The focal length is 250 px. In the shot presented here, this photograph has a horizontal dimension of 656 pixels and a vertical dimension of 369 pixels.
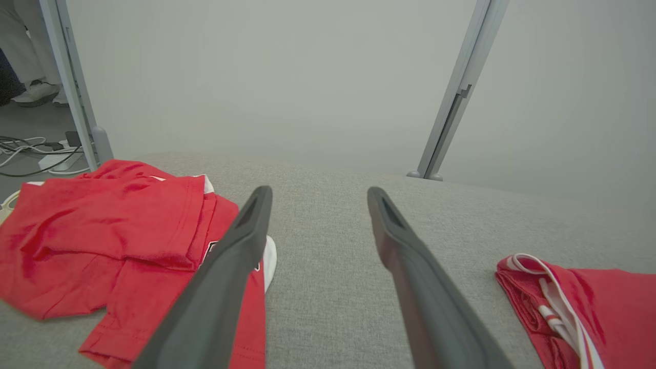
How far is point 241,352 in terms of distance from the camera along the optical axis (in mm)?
160

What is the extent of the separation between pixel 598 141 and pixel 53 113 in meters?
2.334

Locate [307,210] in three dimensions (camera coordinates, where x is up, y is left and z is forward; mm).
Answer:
(-40, 24, 314)

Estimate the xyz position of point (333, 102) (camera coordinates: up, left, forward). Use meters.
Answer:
(0.200, -0.017, 0.658)

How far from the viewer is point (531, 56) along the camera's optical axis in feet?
1.897

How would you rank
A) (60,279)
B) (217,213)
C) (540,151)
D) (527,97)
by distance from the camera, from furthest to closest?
(540,151) > (527,97) > (217,213) > (60,279)

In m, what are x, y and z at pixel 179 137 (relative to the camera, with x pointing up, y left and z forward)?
(0.122, 0.432, 0.731)

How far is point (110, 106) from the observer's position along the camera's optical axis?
693 mm

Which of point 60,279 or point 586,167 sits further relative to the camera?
point 586,167

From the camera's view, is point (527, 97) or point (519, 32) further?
point (527, 97)

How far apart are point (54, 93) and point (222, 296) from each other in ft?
6.988

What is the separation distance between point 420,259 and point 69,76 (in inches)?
38.79

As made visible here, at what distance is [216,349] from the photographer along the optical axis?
0.183 feet

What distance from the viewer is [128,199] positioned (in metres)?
0.250

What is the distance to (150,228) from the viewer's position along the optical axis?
0.717ft

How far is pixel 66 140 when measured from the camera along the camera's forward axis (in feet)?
3.454

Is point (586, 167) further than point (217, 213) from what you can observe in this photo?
Yes

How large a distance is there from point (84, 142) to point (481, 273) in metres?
1.149

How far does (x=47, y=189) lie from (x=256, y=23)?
1.690 ft

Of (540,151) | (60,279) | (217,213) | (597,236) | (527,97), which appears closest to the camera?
(60,279)

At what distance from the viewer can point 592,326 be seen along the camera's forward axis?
0.611ft

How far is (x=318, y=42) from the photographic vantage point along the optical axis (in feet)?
1.935

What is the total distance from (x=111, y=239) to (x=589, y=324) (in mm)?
388
